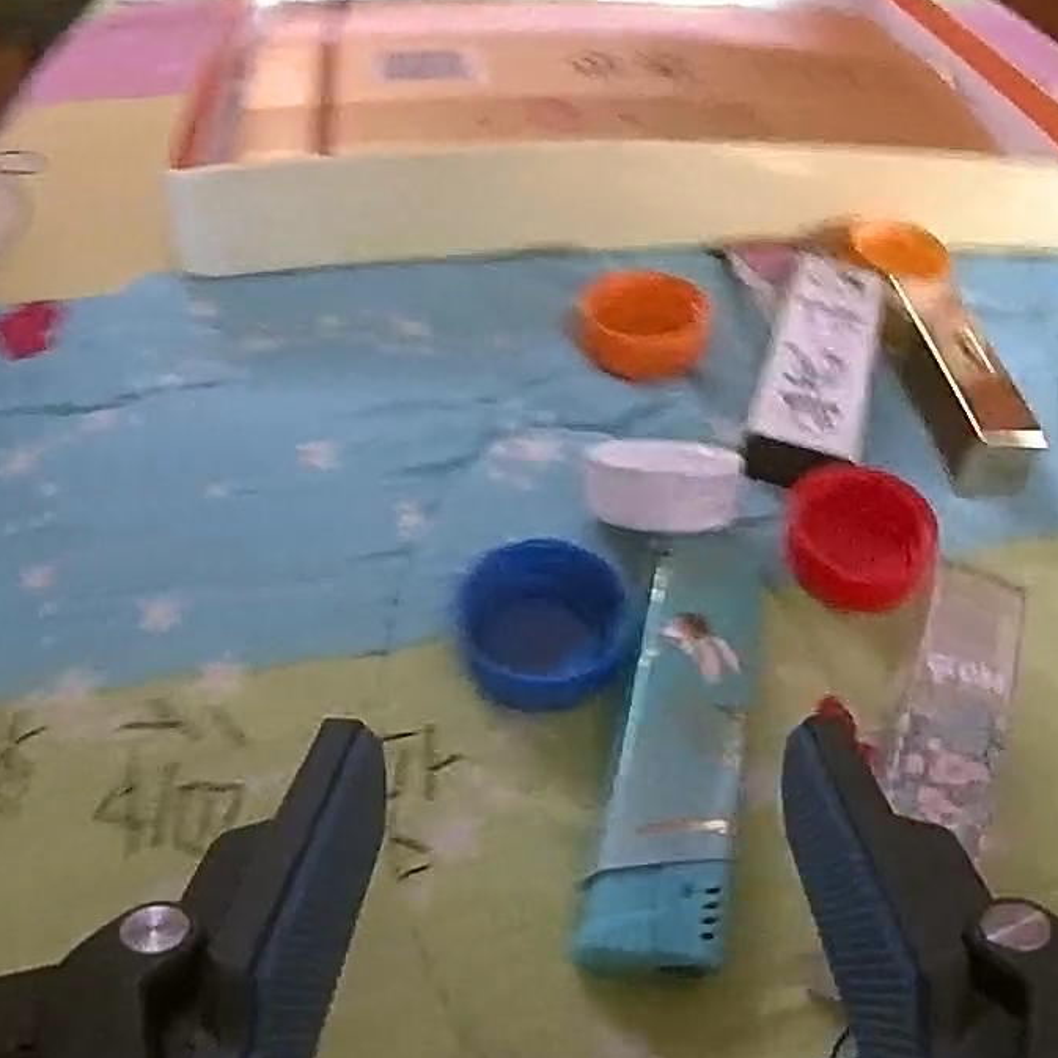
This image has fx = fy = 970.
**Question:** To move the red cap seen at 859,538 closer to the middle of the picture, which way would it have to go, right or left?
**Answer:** left

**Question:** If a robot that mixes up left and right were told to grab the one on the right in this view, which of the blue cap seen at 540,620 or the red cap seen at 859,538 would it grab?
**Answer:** the blue cap

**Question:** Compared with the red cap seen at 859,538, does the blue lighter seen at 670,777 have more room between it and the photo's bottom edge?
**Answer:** no

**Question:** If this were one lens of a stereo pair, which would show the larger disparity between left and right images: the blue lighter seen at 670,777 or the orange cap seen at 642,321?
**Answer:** the blue lighter

